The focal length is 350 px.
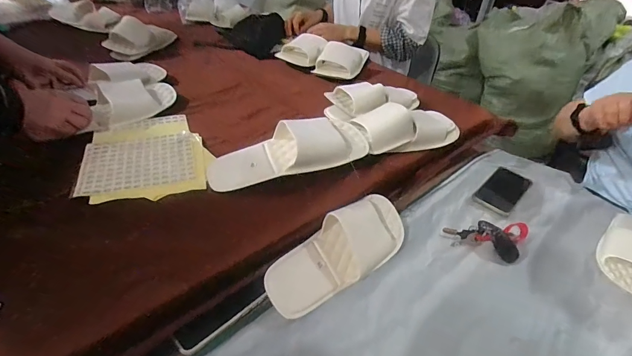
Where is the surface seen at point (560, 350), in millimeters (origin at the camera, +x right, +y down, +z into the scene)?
(350, 247, 504)

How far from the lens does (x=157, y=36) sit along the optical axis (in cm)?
97.4

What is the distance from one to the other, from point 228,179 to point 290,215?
0.376 ft

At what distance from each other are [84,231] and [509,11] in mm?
2405

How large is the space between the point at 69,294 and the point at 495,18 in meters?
2.490

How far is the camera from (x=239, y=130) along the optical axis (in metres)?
0.733

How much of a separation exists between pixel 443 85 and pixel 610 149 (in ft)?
4.343

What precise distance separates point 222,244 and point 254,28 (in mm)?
817

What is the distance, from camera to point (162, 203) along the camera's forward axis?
1.801 ft

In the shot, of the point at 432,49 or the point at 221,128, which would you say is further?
the point at 432,49

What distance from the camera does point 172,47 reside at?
990 mm

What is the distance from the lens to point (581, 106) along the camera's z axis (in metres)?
0.800

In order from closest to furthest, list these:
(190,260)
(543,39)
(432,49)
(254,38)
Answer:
(190,260), (254,38), (432,49), (543,39)

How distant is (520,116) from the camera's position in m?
1.939

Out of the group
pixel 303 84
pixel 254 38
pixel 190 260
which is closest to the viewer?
pixel 190 260

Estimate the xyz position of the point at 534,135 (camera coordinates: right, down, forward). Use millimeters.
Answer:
(1214, -237, 1962)

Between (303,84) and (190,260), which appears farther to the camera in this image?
(303,84)

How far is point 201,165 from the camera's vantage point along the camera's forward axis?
0.608 m

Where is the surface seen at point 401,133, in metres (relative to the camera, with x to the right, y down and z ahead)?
(0.157, -0.081, 0.644)

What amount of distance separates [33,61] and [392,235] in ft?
2.348

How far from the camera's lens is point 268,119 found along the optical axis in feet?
2.558

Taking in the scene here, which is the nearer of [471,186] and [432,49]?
[471,186]

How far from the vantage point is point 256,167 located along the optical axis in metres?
0.576
